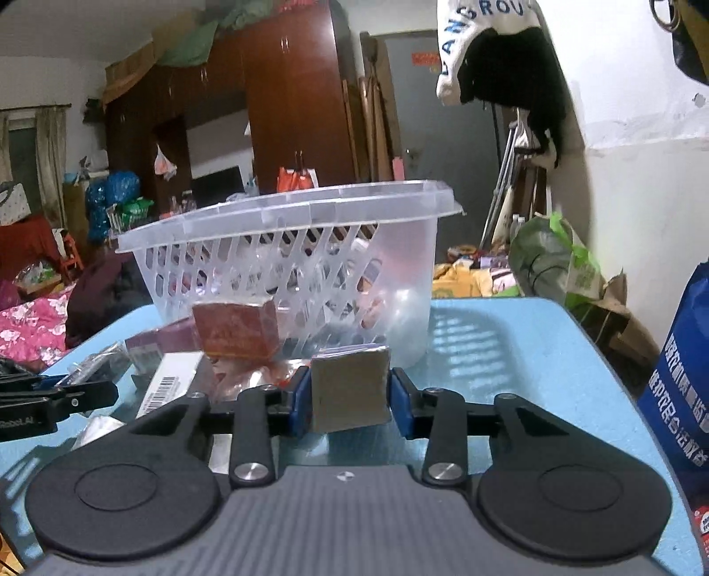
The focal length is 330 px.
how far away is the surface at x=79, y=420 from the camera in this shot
0.2 metres
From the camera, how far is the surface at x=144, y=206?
2.6 metres
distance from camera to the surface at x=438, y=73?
2.1 metres
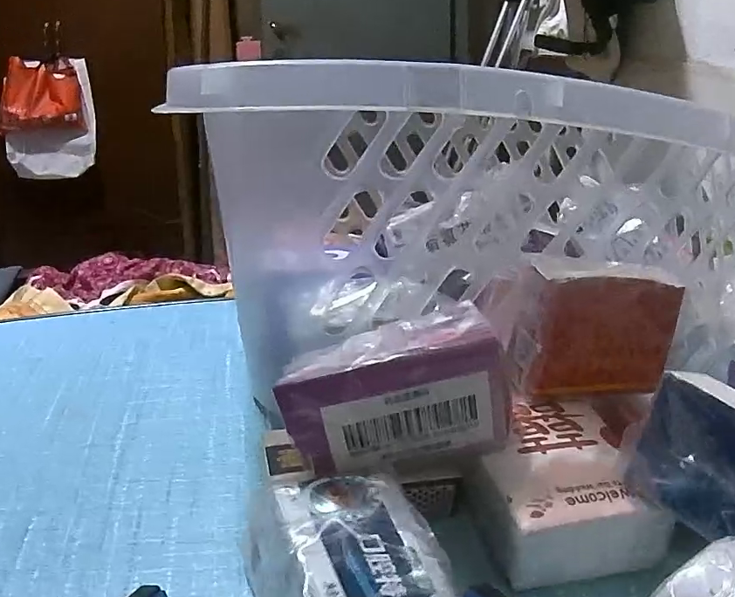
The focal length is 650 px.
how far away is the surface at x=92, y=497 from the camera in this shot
0.2 metres
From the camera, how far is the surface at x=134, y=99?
2.1 metres
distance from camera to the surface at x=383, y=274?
0.2 metres
